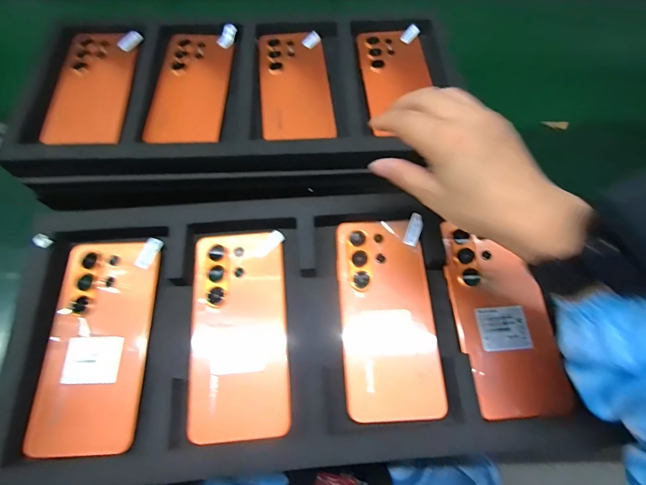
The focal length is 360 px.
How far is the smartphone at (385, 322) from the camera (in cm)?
30.6
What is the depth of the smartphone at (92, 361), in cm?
29.5
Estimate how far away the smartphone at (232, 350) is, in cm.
30.2
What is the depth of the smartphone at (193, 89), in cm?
41.5
